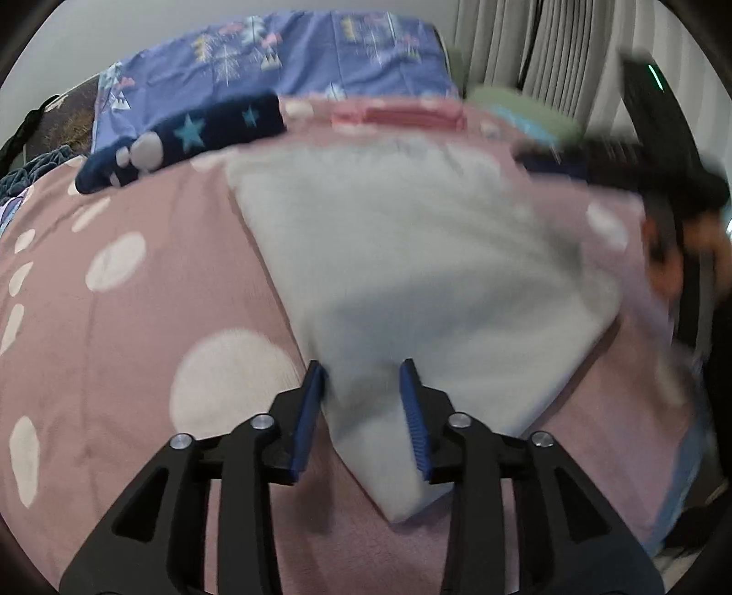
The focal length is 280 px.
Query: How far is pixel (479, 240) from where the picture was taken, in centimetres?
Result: 17.3
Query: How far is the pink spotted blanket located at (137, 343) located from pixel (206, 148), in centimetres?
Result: 33.2
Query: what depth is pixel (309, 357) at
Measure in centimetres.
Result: 11.9
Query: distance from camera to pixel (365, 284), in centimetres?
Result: 13.1
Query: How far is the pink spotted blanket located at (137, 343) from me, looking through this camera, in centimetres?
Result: 11.8
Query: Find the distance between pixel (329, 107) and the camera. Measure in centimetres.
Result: 57.5
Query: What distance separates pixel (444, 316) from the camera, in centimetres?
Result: 13.0
